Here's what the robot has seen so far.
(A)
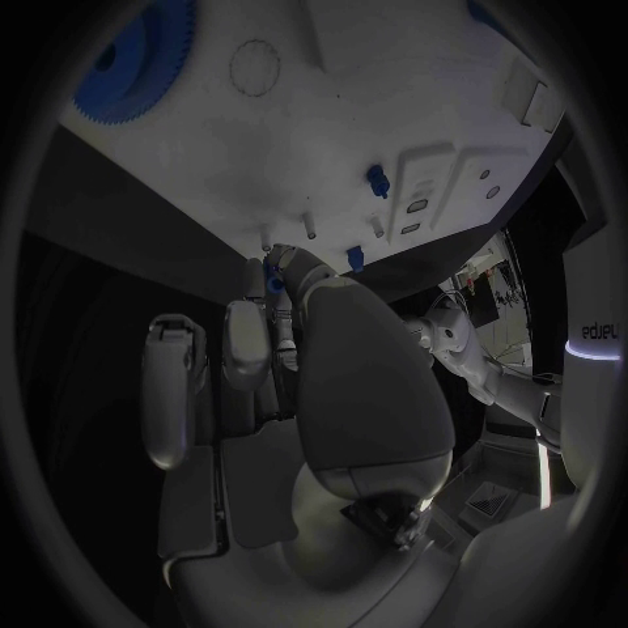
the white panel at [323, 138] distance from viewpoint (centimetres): 9
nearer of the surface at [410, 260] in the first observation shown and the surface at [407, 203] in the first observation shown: surface at [407, 203] in the first observation shown
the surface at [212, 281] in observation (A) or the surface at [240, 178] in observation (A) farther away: surface at [212, 281] in observation (A)
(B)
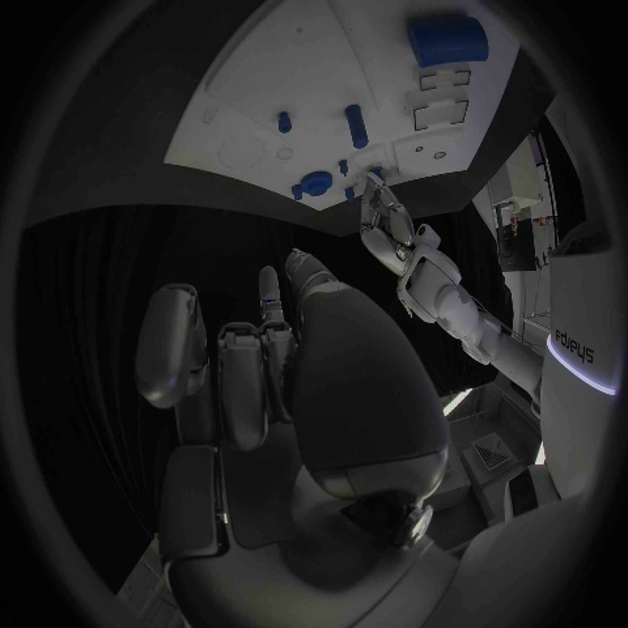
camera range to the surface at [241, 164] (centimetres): 21
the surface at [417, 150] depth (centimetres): 20
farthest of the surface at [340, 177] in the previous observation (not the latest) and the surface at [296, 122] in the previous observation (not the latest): surface at [340, 177] in the previous observation (not the latest)
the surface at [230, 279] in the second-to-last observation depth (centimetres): 21
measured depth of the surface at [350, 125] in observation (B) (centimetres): 14
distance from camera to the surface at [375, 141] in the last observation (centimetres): 20
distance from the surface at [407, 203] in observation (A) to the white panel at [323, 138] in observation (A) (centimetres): 10
